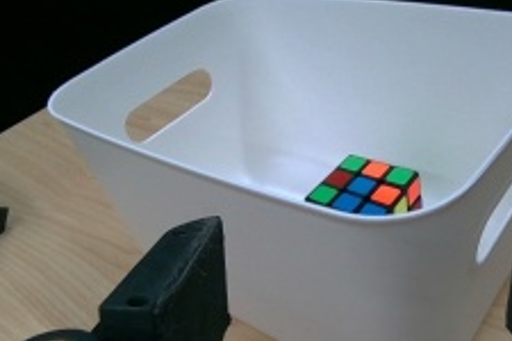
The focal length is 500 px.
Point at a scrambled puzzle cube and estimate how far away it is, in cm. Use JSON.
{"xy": [372, 187], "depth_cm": 31.7}
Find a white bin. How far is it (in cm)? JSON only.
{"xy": [406, 82], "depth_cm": 33.8}
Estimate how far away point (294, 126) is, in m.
0.425
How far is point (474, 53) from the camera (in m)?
0.295
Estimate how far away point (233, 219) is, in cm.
22.1
